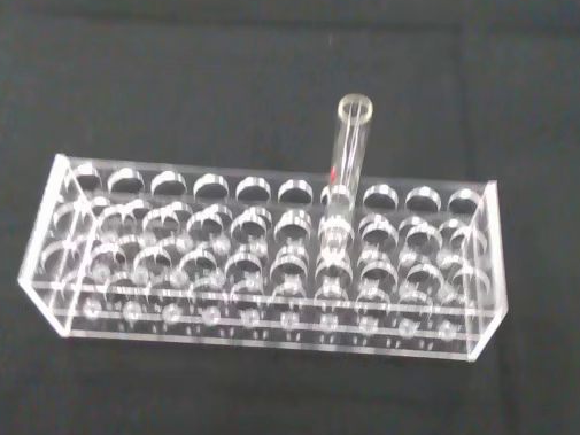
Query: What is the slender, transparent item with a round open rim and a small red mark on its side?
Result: A glass test tube
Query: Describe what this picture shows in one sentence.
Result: A clear plastic rack with rows of round holes sits on a dark surface, holding a single test tube in its back row.
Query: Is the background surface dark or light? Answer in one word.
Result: Dark
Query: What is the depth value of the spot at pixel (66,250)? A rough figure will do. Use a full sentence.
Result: Seen from the camera, the spot at pixel (66,250) lies at a depth of 40 cm.
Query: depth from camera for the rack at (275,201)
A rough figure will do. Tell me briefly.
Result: The camera depth at the rack at (275,201) is 40 cm.
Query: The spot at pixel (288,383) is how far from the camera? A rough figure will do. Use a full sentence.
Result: The distance from the camera to the spot at pixel (288,383) is 41 cm.
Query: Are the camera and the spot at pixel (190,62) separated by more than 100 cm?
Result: nope
